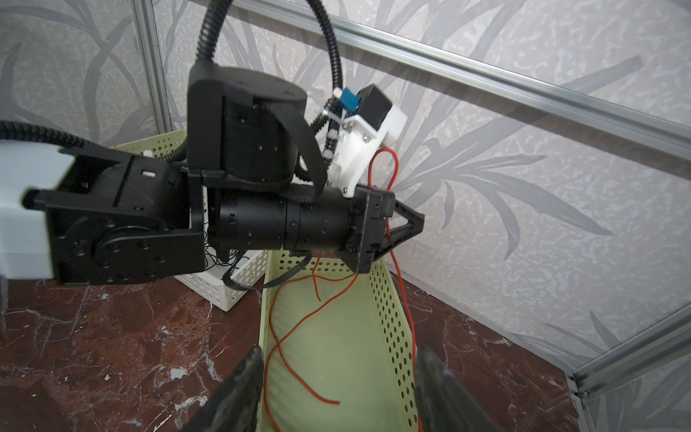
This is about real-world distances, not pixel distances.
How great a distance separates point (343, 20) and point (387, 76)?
11.0 cm

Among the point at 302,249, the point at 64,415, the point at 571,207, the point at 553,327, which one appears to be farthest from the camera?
the point at 553,327

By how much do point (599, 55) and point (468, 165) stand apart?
0.19 m

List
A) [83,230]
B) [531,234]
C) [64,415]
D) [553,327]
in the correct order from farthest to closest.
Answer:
[553,327] > [531,234] > [64,415] > [83,230]

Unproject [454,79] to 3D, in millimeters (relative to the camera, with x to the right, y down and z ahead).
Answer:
(173, -191, 358)

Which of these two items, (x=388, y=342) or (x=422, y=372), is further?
(x=388, y=342)

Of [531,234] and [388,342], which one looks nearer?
[388,342]

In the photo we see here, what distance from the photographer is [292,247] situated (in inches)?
8.06

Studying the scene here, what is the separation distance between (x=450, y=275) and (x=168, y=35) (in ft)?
2.89

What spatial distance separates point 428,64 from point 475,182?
0.686 feet

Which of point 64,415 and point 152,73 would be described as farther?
point 152,73

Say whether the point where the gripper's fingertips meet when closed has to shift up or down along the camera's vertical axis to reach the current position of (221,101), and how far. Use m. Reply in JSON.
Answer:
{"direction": "up", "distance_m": 0.110}

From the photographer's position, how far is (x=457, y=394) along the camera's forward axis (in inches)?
2.62

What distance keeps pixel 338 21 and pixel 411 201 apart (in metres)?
0.33

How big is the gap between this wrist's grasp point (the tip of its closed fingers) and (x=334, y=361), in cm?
32.3

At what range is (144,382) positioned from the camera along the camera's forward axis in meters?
0.31

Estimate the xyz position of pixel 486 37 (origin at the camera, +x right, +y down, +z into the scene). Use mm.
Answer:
(219, -247, 356)

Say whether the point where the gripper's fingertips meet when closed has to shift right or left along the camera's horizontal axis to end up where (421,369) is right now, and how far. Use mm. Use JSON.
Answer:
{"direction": "right", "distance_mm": 29}

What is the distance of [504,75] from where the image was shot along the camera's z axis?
1.089 feet

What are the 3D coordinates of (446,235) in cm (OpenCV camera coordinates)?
(23.0, 3.6, 51.0)

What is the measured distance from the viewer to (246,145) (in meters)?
0.15

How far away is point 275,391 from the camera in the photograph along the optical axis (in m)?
0.33

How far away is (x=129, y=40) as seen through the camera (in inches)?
24.13

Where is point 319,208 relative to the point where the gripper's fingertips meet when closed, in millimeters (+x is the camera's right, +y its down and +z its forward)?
(-13, -57, 109)

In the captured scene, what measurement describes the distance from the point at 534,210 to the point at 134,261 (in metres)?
0.54

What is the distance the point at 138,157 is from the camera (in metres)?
0.17

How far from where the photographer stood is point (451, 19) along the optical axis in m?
0.36
